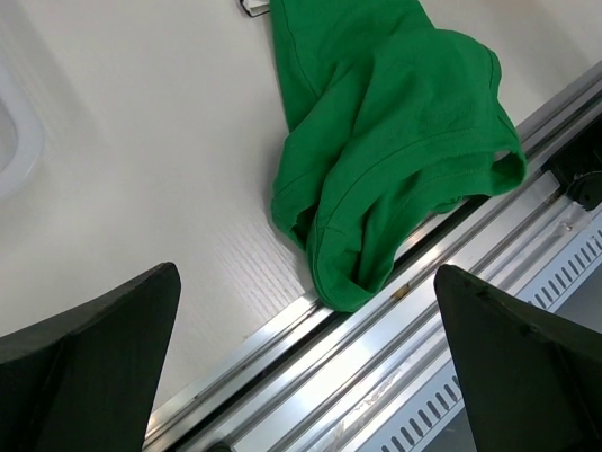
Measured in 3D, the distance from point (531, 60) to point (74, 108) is 464 millimeters.
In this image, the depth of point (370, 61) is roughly 360 millimeters.
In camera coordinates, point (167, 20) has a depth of 385 millimeters.
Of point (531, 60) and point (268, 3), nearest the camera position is point (268, 3).
